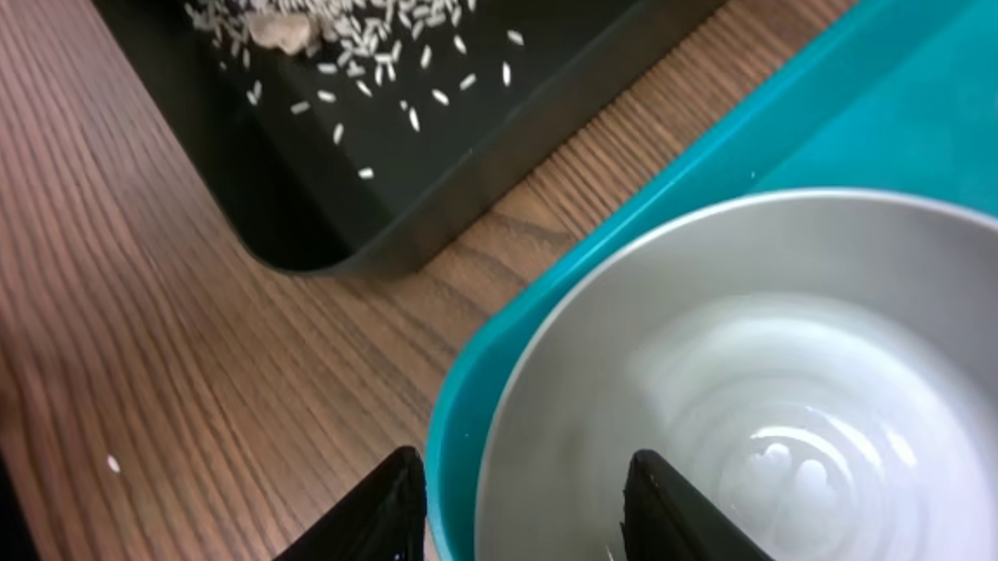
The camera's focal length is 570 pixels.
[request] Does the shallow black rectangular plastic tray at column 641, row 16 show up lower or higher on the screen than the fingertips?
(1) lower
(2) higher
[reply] 2
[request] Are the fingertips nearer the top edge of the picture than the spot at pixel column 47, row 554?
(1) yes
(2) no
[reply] 1
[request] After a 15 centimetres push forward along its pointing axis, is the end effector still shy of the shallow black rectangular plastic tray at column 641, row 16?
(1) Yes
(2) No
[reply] 2
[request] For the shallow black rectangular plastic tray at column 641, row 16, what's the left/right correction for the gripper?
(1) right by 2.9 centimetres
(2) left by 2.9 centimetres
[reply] 1
